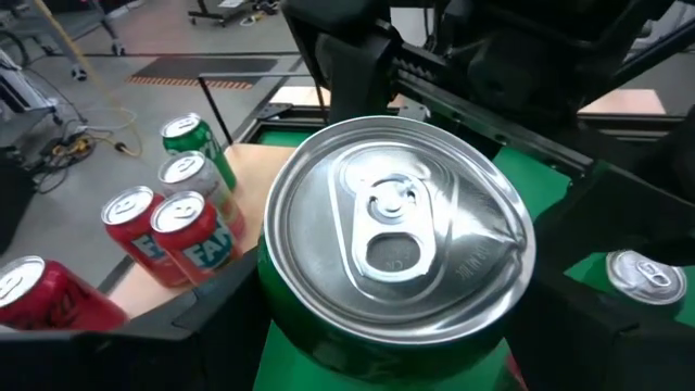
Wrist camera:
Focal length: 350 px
In this photo, of the point at <60, 149> and the point at <516, 340>, the more distant one is the point at <60, 149>.
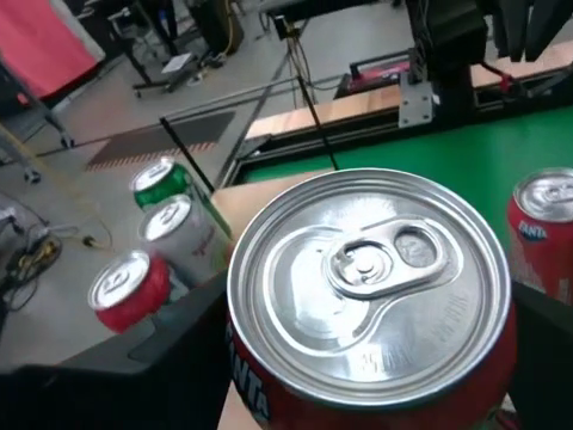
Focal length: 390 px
In this photo, of the point at <535, 110> and the point at <226, 143>, the more distant one is the point at <226, 143>.
